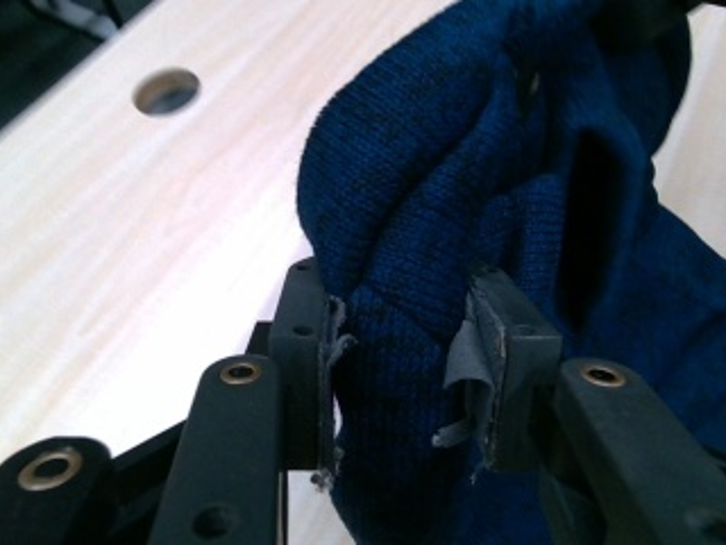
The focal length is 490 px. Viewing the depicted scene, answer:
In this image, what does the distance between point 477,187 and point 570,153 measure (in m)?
0.038

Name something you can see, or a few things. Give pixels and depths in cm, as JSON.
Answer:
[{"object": "garment", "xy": [504, 228], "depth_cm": 10.0}]

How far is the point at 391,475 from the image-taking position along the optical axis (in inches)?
3.53

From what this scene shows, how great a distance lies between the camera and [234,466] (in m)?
0.054

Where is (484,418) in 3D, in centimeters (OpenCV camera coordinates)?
(2.0, 2.4, 8.2)

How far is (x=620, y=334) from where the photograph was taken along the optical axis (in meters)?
0.222

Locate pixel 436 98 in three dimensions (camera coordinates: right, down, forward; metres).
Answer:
(0.013, -0.031, 0.088)

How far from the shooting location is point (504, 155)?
9.6cm

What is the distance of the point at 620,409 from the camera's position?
0.063 m

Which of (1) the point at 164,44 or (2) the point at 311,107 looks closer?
(2) the point at 311,107

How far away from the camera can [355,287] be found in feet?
0.302

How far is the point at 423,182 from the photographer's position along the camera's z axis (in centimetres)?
9.0

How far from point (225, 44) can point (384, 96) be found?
0.348m

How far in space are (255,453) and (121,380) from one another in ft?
0.751

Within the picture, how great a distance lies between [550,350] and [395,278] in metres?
0.029

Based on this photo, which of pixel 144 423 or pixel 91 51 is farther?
pixel 91 51

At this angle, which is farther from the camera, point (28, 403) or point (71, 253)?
point (71, 253)

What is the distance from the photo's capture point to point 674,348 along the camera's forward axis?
23.1cm
